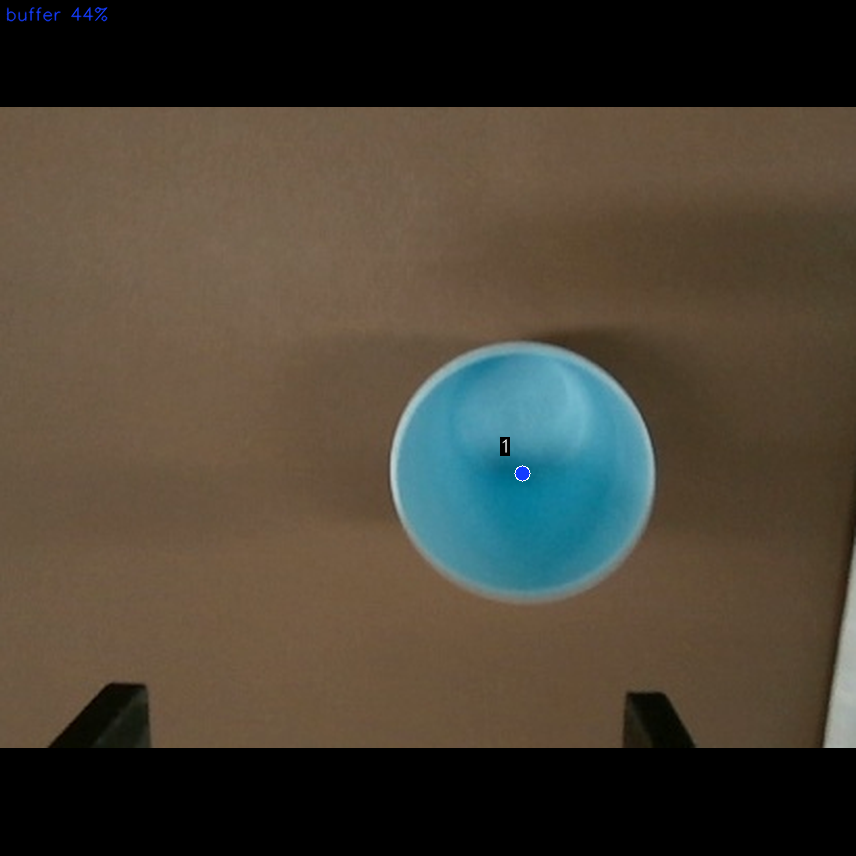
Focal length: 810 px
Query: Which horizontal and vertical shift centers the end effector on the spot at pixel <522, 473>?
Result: right by 4.3 centimetres; up by 2.9 centimetres
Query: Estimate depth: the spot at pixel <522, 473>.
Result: 31.8 centimetres
